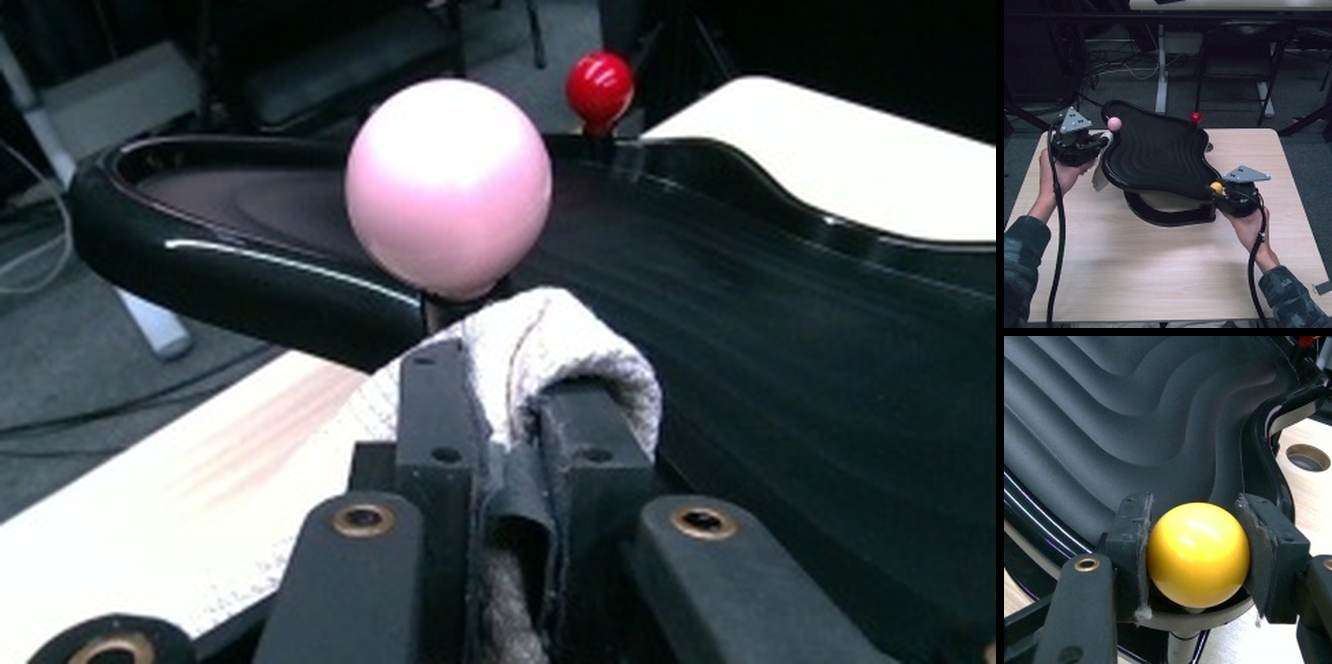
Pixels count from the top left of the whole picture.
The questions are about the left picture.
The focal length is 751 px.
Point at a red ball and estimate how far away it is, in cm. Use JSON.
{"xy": [597, 84], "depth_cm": 34.6}
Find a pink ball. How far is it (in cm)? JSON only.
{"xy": [446, 187], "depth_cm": 9.9}
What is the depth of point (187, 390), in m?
1.365
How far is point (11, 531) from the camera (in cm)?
40.1
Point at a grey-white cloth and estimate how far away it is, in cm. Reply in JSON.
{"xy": [556, 342], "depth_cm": 10.1}
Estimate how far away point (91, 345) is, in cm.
149.2
